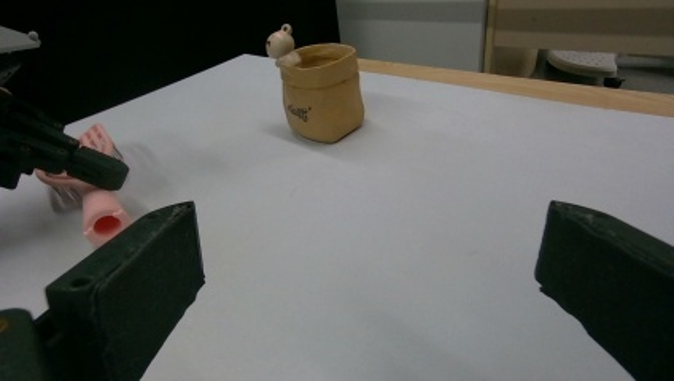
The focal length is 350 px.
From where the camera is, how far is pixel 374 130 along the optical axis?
1.151 feet

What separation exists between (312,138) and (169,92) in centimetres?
35.6

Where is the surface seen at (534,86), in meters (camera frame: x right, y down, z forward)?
(0.242, -0.126, 0.418)

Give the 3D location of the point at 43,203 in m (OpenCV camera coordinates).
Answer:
(-0.294, 0.014, 0.344)

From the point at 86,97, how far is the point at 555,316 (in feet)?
4.29

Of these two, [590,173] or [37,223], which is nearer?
[590,173]

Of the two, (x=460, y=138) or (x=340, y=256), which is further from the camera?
(x=460, y=138)

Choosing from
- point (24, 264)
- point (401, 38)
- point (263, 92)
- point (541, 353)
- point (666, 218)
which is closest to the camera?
point (541, 353)

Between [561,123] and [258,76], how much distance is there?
0.43m

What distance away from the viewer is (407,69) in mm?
523

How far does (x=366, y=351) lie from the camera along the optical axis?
17.2 cm

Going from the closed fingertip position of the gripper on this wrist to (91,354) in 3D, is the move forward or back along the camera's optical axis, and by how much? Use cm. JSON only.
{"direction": "back", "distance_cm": 5.3}

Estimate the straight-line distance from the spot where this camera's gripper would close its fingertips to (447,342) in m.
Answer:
0.10

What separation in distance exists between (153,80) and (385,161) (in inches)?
45.90

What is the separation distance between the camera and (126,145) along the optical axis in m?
0.43

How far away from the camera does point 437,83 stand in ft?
1.38

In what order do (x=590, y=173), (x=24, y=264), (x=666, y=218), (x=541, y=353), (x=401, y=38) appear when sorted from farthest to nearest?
1. (x=401, y=38)
2. (x=24, y=264)
3. (x=590, y=173)
4. (x=666, y=218)
5. (x=541, y=353)

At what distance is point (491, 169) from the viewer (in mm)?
272

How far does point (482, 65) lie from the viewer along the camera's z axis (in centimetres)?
138.7

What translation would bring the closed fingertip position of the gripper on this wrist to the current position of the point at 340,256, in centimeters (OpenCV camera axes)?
(-0.6, 3.7, 11.3)

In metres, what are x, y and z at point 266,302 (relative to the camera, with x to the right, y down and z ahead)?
(-0.042, 0.067, 0.206)

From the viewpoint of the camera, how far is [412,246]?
0.22m

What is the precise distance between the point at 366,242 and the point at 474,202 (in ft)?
0.27

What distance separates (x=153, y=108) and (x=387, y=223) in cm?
44.3

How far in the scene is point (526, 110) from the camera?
33.5cm

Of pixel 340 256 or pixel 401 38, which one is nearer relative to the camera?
pixel 340 256

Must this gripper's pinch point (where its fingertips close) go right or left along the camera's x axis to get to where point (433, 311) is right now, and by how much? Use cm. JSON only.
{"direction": "right", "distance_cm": 4.3}
